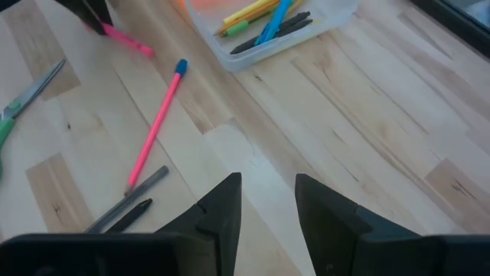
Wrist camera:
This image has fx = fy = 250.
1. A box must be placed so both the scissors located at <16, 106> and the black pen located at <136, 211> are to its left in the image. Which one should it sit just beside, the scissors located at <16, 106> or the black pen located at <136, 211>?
the black pen
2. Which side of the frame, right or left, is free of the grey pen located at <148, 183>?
right
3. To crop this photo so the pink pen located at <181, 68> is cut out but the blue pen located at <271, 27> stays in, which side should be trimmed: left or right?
left
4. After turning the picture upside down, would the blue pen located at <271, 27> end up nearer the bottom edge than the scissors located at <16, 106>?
yes
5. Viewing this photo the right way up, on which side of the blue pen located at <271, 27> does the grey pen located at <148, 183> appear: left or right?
left
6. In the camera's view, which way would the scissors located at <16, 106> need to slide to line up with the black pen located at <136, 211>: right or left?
right
